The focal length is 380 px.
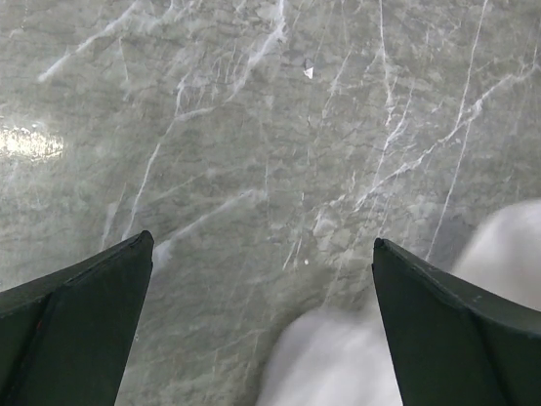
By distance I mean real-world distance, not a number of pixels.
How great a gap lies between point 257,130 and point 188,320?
0.495 ft

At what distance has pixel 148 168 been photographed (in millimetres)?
260

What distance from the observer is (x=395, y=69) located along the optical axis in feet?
1.198

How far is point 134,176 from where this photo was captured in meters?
0.255

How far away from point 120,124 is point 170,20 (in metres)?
0.082

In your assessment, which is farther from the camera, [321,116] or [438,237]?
[438,237]

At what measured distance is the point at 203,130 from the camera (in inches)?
10.90

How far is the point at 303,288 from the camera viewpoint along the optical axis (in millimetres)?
323

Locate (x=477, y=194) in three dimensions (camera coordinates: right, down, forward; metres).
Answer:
(0.237, -0.010, 0.432)

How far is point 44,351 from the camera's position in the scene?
83 millimetres

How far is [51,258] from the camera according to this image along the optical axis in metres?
0.234

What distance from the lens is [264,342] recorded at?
307 mm

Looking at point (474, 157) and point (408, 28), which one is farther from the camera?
point (474, 157)

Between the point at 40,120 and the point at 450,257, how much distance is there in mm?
398

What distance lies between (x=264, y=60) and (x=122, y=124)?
0.120 meters

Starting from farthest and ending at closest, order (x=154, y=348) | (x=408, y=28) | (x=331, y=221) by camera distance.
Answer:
(x=408, y=28), (x=331, y=221), (x=154, y=348)

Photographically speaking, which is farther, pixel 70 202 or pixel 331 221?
pixel 331 221

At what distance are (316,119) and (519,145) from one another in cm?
31.1

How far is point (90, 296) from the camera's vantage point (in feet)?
0.335

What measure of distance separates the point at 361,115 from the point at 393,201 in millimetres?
89

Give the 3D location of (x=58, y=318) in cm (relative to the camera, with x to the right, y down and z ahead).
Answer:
(-4.8, 2.6, 8.7)

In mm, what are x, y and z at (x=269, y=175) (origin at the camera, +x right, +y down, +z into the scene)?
(-1, -22, 304)

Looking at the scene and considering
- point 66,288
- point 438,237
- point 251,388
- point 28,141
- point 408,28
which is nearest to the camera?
point 66,288
